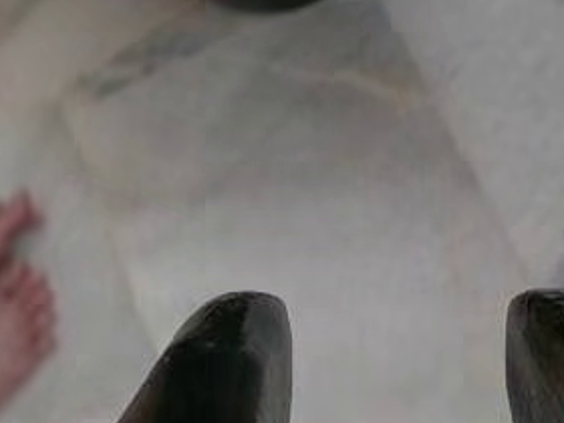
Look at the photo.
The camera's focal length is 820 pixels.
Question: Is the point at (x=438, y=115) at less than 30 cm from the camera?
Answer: No

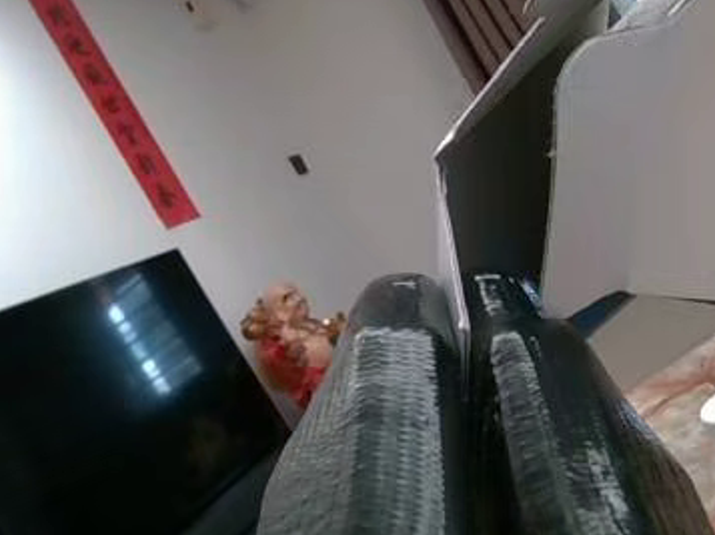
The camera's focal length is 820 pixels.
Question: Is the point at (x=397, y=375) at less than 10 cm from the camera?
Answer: Yes

